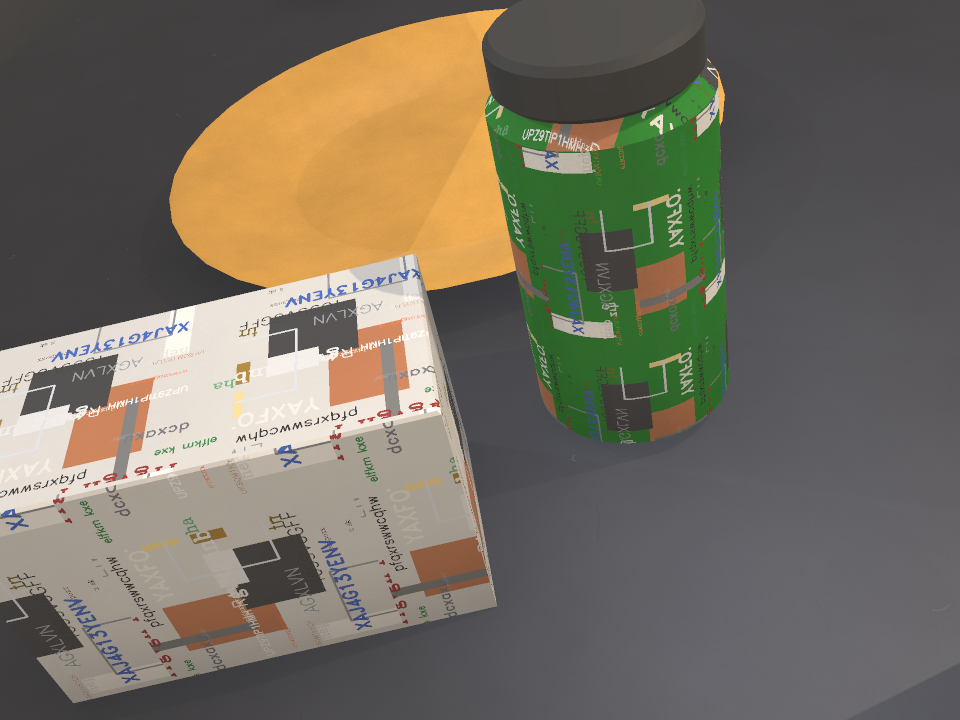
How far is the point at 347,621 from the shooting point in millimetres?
276

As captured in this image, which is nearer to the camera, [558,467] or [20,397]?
[20,397]

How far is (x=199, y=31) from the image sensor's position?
66.9 centimetres

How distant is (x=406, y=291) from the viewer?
0.890 ft

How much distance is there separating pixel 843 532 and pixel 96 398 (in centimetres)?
20.2

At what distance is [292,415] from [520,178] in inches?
3.31

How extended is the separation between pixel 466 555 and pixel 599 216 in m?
0.094

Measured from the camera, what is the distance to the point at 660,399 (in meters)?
0.299

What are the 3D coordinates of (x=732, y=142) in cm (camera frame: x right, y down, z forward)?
(11.0, -9.5, 44.2)

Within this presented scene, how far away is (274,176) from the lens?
0.480 m

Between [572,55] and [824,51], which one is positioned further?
[824,51]

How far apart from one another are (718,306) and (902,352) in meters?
0.075

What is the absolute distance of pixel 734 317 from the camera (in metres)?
0.355

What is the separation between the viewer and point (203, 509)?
242 millimetres

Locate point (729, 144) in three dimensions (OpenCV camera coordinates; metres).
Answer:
(0.108, -0.094, 0.442)

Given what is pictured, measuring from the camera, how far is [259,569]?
10.17 inches

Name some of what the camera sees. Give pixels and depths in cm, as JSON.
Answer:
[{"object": "jar", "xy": [614, 208], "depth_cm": 25.6}]

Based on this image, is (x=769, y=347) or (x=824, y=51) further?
(x=824, y=51)
